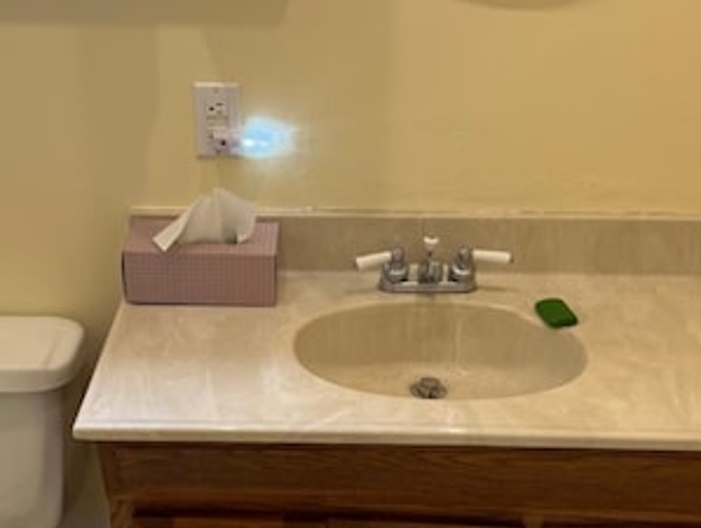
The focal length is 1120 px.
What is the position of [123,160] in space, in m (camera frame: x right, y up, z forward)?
(-0.35, 0.16, 1.73)

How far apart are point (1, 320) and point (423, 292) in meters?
0.68

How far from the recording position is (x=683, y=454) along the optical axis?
144cm

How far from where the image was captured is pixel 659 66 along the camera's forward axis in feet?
5.54

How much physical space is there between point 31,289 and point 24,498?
34cm

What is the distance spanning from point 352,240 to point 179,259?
28 cm

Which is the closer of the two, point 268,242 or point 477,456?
point 477,456

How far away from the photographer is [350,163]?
68.5 inches

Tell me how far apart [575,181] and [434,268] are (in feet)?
0.83

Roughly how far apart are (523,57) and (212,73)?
459 millimetres

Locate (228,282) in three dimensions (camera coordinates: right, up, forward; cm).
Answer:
(-18, -3, 167)

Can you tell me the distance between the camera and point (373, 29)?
1658 mm

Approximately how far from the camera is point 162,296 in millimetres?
1681

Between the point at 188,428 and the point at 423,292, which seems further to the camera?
the point at 423,292

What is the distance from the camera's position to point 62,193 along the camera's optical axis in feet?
5.72

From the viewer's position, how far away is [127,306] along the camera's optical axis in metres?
1.68

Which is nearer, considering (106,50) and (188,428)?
(188,428)

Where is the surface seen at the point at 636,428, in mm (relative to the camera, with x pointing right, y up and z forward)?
(357, -206, 1416)

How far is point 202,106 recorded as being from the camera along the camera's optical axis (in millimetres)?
1689

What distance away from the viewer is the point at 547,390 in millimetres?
1575

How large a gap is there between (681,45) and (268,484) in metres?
0.87
